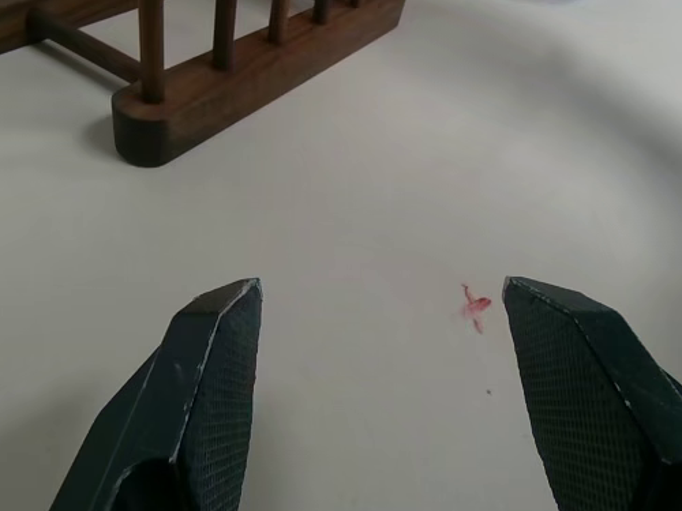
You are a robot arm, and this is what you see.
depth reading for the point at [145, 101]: 0.189 m
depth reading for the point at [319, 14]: 0.258 m
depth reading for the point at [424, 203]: 0.219 m
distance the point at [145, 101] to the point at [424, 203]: 0.112 m
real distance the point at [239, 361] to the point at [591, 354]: 0.052 m
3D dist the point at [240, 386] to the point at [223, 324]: 0.013 m
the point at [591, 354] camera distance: 0.072 m
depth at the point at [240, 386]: 0.086 m
